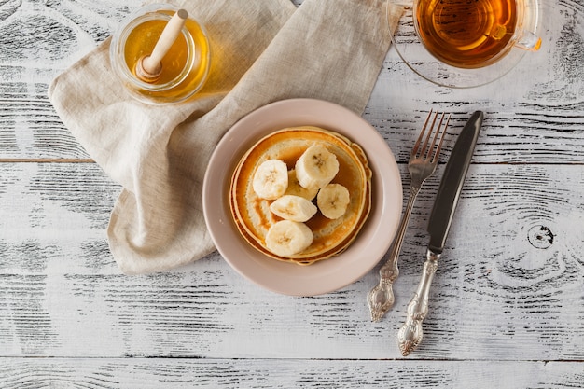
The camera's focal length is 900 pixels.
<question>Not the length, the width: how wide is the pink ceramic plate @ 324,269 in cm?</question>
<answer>18.0 centimetres</answer>
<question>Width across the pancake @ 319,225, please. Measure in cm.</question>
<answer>12.6 centimetres</answer>
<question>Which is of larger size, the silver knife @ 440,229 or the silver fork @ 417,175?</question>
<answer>The silver knife</answer>
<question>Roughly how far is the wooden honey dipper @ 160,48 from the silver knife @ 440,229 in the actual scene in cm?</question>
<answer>30.9 centimetres</answer>
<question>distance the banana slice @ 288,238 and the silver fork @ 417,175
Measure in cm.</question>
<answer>14.9 centimetres</answer>
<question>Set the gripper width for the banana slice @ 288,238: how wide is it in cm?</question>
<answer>3.2 centimetres</answer>
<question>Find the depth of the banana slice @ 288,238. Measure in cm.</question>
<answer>79.2 centimetres</answer>
